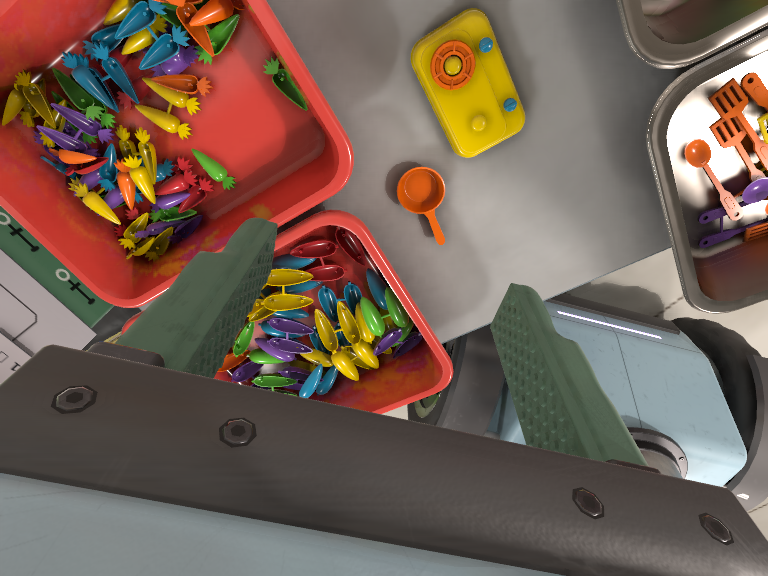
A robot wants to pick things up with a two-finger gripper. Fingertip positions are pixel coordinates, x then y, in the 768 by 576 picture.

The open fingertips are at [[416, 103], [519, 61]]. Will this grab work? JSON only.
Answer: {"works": true}

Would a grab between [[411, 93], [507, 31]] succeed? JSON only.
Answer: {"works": true}

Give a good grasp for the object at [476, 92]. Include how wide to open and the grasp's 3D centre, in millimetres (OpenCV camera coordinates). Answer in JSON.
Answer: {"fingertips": [[421, 116], [519, 58]], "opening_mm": 79, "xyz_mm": [63, -149, 322]}

